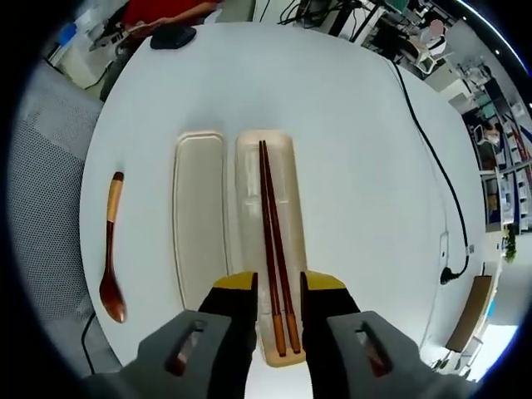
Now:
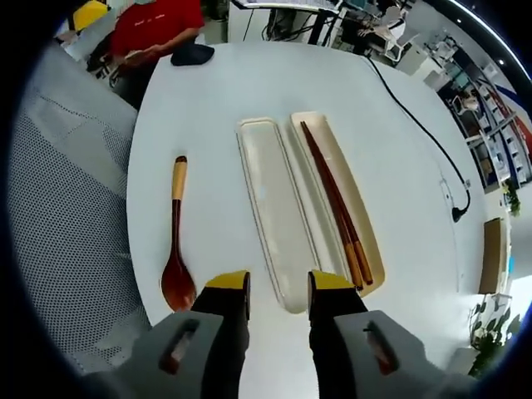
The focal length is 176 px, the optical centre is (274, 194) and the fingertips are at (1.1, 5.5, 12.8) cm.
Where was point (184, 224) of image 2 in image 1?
[116, 246]
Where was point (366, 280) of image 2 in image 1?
[294, 349]
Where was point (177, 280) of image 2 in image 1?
[109, 295]
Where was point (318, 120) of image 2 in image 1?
[283, 144]
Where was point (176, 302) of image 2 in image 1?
[110, 313]
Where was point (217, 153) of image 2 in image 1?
[150, 173]
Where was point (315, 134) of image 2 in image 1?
[274, 161]
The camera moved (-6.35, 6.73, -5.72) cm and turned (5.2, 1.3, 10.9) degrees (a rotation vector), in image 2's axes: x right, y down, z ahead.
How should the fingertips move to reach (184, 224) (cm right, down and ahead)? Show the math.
Same point in image 1: (116, 246)
Lens distortion: too large to triangulate
Depth by eye ≈ 17.5 cm
Right of the camera ≈ -10.0 cm
Down from the camera ≈ 3.3 cm
Offset = (right, down, depth) − fingertips = (-10.0, 3.3, 17.5) − (1.1, 5.5, 12.8) = (-11.1, -2.2, 4.7) cm
Between the fingers? no
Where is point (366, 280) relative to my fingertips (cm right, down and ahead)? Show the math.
Same point in image 1: (294, 349)
Lens distortion: too large to triangulate
Depth by eye ≈ 17.2 cm
Right of the camera ≈ 11.1 cm
Down from the camera ≈ 10.3 cm
Offset = (right, down, depth) − fingertips = (11.1, 10.3, 17.2) − (1.1, 5.5, 12.8) = (10.0, 4.8, 4.4) cm
Between the fingers? no
